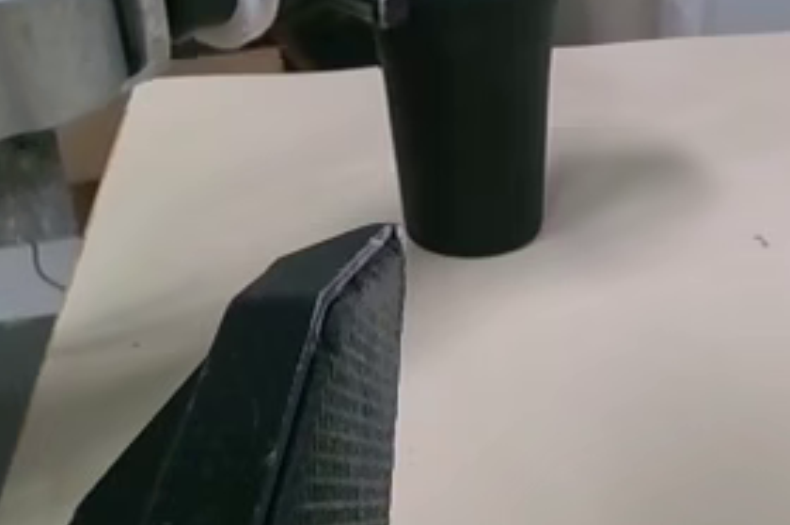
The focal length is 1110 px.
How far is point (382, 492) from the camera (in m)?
0.09
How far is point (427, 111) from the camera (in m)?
0.42
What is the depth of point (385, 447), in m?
0.09
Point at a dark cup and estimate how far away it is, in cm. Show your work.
Position in the image: (469, 97)
Edge pixels: (387, 100), (548, 100)
Apparent size = 548 - 387 = 161 px
Actual size ~ 6.6 cm
Depth = focal length * actual size / apparent size = 1110 * 6.6 / 161 = 45.5 cm
